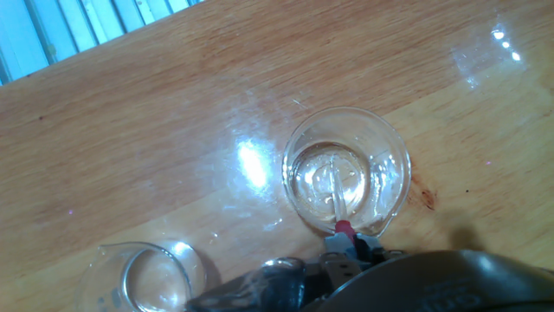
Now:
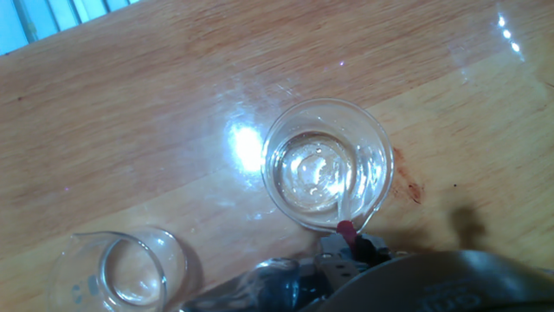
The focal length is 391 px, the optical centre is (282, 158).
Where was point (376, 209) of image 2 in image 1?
[394, 214]
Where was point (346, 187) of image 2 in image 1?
[360, 195]
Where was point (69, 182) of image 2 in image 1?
[90, 197]
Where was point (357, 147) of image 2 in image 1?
[370, 156]
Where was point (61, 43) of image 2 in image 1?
[81, 64]
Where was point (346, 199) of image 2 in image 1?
[361, 207]
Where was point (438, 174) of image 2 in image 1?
[450, 180]
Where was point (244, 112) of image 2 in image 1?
[259, 125]
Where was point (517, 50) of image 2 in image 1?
[520, 58]
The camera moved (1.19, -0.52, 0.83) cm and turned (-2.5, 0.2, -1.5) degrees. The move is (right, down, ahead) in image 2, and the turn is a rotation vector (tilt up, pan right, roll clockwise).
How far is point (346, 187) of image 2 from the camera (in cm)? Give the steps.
In image 1: (360, 195)
Lens distortion: small
Without the rotation = (360, 195) rotated by (2.5, -0.2, 1.5) degrees = (358, 180)
Shift in x = 358 - 346 = 12 px
Pixels from centre = 358 - 282 = 76 px
Depth = (focal length · move right - pixels from centre · move ahead) / shift = (391 · 1.19 - 76 · 0.83) / 12 = (465.29 - 63.08) / 12 = 402.21 / 12 = 33.5 cm
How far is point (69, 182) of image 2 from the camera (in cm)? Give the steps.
In image 1: (90, 197)
Lens distortion: small
Without the rotation = (90, 197) rotated by (2.5, -0.2, 1.5) degrees = (88, 175)
Shift in x = 88 - 69 = 19 px
Pixels from centre = 88 - 282 = -194 px
Depth = (focal length · move right - pixels from centre · move ahead) / shift = (391 · 1.19 - (-194) · 0.83) / 19 = (465.29 - (-161.02)) / 19 = 626.31 / 19 = 33.0 cm
